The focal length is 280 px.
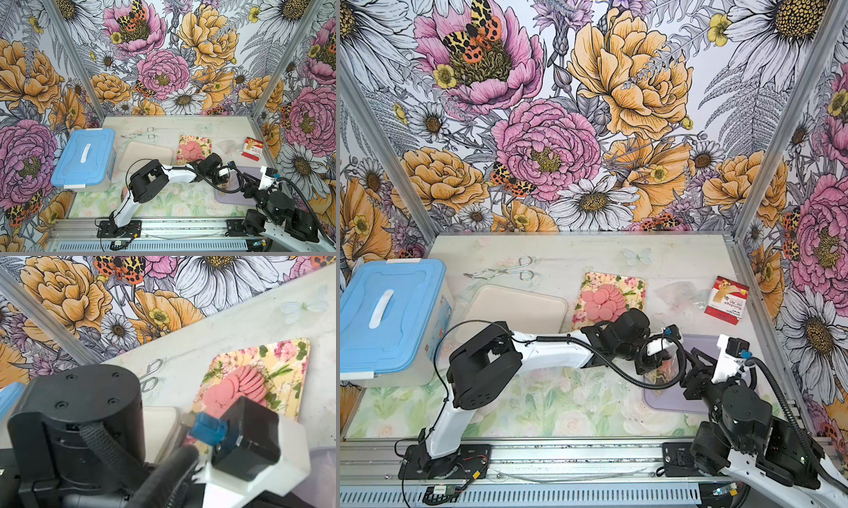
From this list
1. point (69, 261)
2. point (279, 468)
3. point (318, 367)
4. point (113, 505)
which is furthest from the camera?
point (69, 261)

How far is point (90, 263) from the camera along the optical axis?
826mm

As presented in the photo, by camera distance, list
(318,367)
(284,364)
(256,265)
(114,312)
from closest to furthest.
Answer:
(318,367) → (284,364) → (256,265) → (114,312)

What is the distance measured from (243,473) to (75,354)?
3.305ft

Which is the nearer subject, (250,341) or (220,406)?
(220,406)

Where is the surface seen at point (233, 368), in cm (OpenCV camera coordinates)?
(13.1, -2.3, 52.8)

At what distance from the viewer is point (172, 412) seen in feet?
1.862

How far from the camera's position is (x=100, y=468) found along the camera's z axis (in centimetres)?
19.0

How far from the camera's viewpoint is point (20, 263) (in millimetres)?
912

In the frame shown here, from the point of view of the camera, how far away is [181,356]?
0.702m

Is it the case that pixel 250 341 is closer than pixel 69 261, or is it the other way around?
pixel 250 341

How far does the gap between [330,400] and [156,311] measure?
2.015 feet

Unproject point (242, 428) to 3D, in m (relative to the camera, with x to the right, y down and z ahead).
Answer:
(0.038, 0.022, 0.137)

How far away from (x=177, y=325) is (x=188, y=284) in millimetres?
147

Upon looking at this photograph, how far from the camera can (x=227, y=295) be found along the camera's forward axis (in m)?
0.737

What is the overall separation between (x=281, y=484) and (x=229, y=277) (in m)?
0.645

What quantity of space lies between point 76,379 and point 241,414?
0.118 m

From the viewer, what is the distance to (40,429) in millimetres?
186

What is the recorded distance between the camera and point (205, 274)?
28.34 inches

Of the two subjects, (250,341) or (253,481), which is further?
(250,341)

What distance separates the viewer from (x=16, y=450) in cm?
19.5

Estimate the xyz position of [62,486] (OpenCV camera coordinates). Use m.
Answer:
(-0.065, 0.063, 0.206)

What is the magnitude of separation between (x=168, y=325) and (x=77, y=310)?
30.1 centimetres
